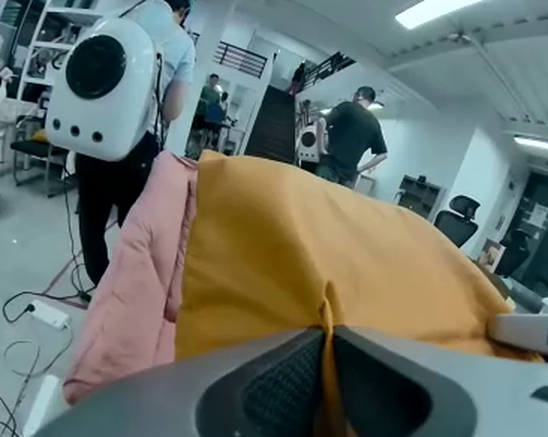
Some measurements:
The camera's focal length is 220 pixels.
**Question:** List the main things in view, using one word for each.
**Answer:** Fabric, gripper, people, backpack, cables, stairs, chairs, shelves, lights

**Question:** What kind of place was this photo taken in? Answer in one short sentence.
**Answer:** It is a large indoor workspace with white walls and a staircase.

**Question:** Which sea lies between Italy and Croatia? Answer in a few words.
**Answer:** The Adriatic Sea

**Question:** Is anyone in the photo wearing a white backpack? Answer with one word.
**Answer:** Yes

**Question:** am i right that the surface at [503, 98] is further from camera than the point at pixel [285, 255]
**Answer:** yes

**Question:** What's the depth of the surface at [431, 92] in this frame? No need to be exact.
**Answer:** 3.0 meters

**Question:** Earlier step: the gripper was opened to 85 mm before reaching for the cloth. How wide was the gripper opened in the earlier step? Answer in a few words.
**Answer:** 85 mm

